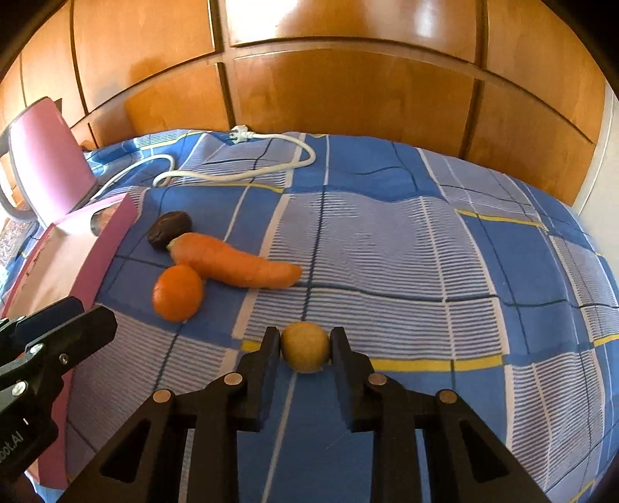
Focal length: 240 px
**Edge to edge, how wide is the carrot at [211, 257]?
A) 4.6 centimetres
B) 0.6 centimetres
C) 2.3 centimetres
D) 1.1 centimetres**
C

**I want to know how far the carrot at [211, 257] is from the camera.
A) 55.7 centimetres
B) 14.9 centimetres
C) 7.7 centimetres
D) 28.8 centimetres**
B

**Estimate the real-world distance between the small round yellow-brown fruit at [306, 350] and the carrot at [211, 257].
A) 4.1 centimetres
B) 8.7 centimetres**
B

**Which is nearer to the camera, would you say: the blue plaid bedspread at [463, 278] or the small round yellow-brown fruit at [306, 350]?
A) the blue plaid bedspread
B) the small round yellow-brown fruit**
B

